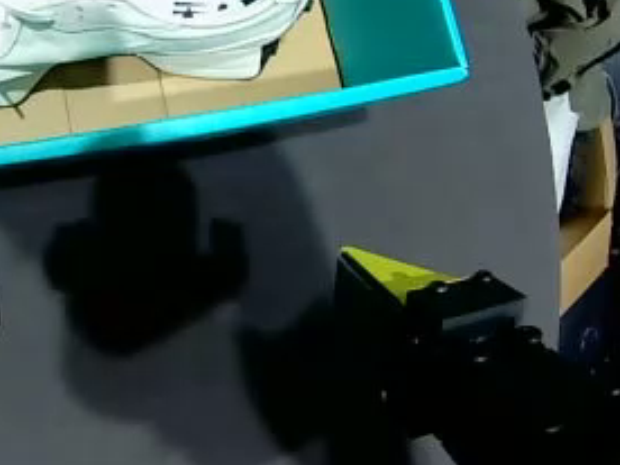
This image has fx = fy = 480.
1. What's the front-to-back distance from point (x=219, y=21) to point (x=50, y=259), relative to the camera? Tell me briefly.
Roughly 64 mm farther from the camera.
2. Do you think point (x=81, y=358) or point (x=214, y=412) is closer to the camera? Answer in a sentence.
Point (x=81, y=358) is nearer.
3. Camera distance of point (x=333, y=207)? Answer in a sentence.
The depth is 380 mm.
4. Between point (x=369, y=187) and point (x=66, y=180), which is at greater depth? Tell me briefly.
point (x=369, y=187)
